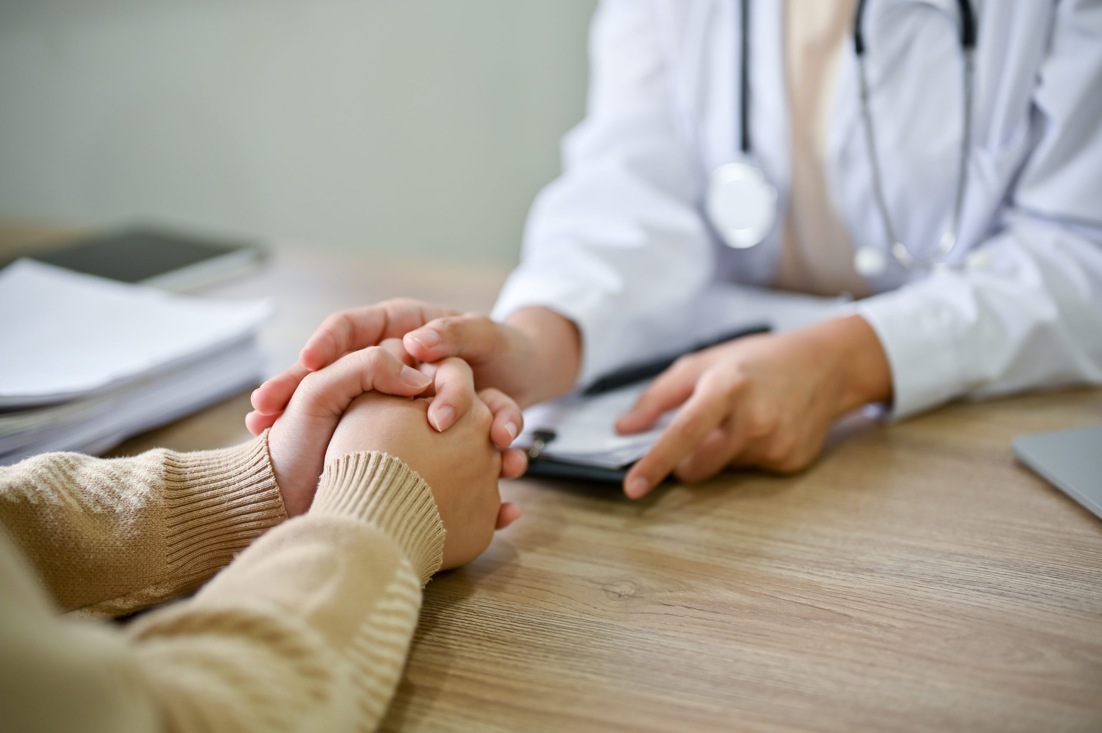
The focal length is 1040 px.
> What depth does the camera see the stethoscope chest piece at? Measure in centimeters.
Somewhere near 81.8 centimeters.
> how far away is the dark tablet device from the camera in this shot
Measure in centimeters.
Roughly 100.3 centimeters from the viewpoint.
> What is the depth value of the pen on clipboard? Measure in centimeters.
It's 72.9 centimeters away.
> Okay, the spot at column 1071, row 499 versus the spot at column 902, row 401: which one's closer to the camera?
Pretty sure it's the spot at column 1071, row 499.
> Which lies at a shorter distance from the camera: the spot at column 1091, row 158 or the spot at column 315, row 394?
Pretty sure it's the spot at column 315, row 394.
